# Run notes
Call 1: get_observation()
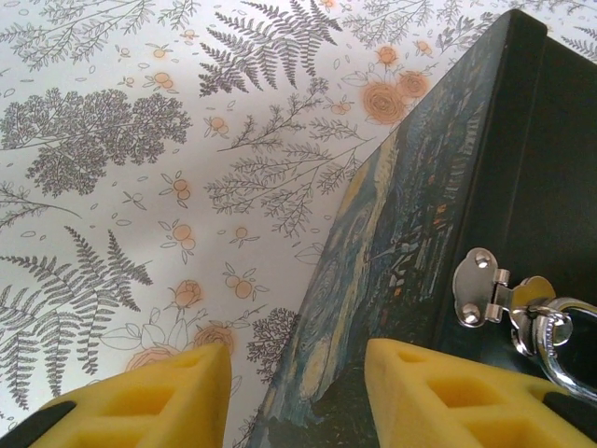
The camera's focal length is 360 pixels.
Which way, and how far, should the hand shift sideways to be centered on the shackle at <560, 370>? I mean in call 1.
66 mm to the right
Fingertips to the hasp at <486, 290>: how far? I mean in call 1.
About 52 mm
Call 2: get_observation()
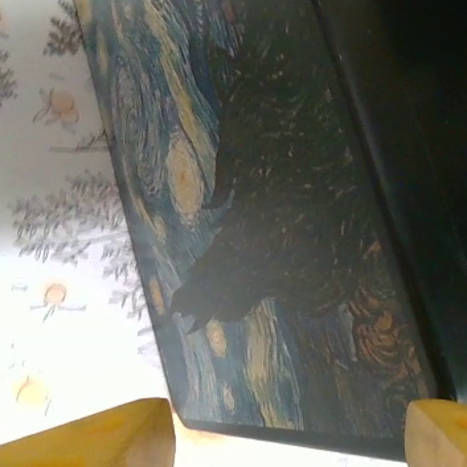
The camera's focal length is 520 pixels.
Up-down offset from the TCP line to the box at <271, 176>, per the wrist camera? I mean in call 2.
27 mm up
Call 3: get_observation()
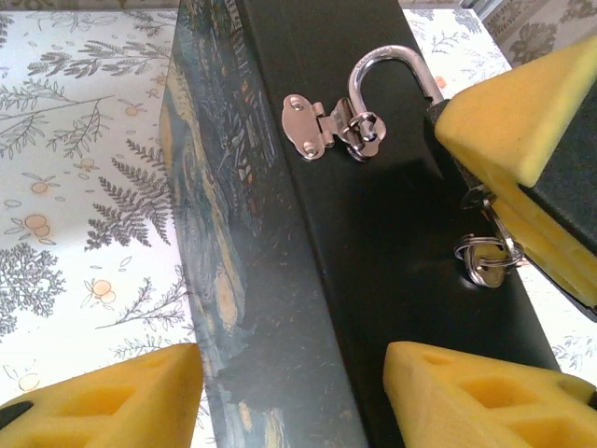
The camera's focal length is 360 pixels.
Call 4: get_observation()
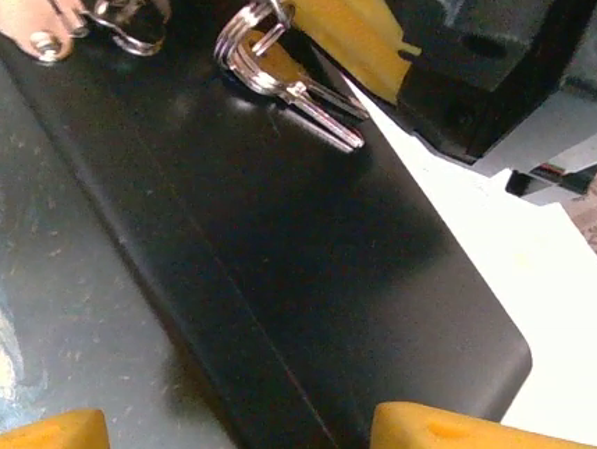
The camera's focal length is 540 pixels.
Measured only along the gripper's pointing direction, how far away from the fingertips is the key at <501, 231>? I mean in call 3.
About 28 mm
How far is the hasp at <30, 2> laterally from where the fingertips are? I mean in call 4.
40 mm to the left
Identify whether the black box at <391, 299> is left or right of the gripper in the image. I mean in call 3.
Right
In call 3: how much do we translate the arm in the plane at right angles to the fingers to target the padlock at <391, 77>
31 mm to the right and 63 mm up
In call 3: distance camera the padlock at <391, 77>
About 131 mm
